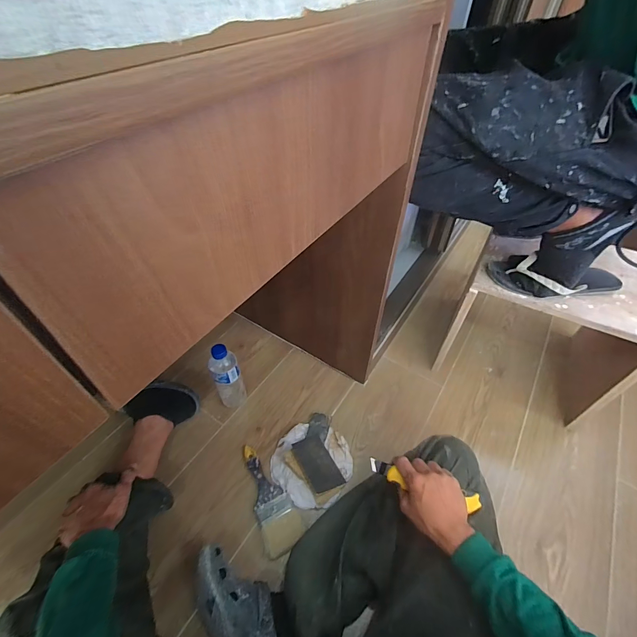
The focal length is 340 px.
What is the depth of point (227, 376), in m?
0.75
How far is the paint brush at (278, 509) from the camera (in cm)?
69.5
